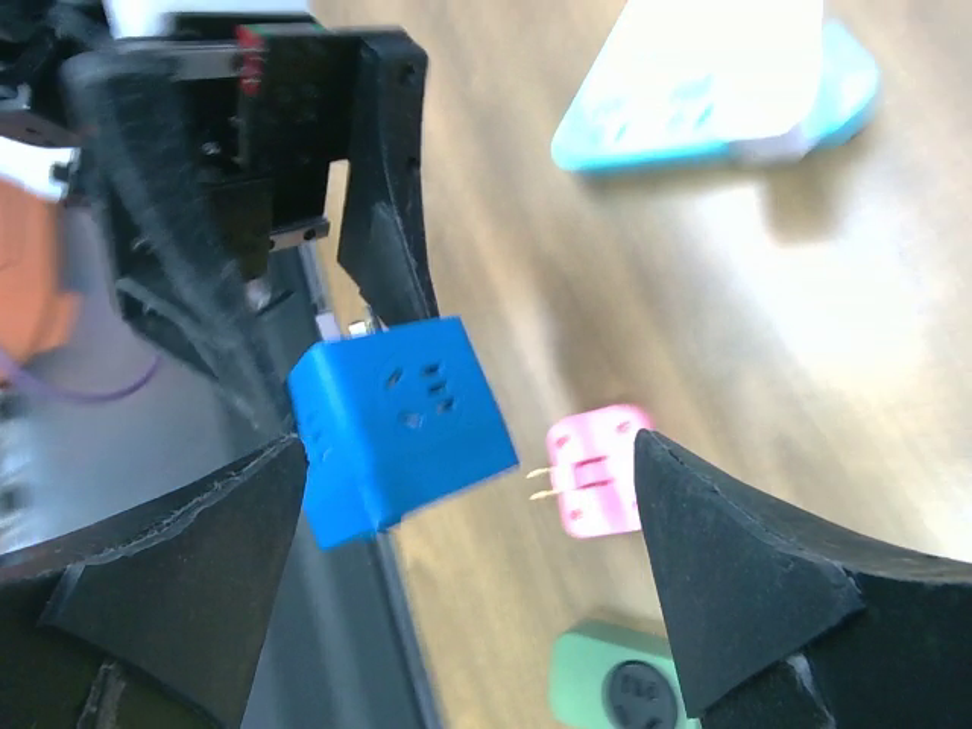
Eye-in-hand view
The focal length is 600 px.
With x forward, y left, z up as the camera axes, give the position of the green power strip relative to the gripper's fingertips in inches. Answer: 5.6, -2.6, -5.1
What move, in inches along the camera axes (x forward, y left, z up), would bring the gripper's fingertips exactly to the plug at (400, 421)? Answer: 1.5, 0.9, 0.1
